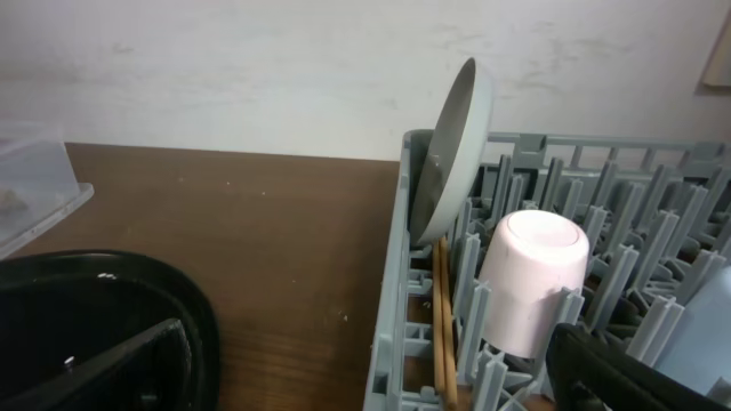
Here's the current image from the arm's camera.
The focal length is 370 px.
Give me the depth of point (62, 33). Tell me briefly. I'd say 616 mm.
Which of point (474, 71) and point (179, 201) is the camera farther from? Tell me briefly. Point (179, 201), by depth.
Point (628, 311) or point (572, 78), farther from camera? Tell me briefly. That would be point (572, 78).
From this vantage point, how far off is point (23, 361)? Tell me briefly. Around 288 mm.
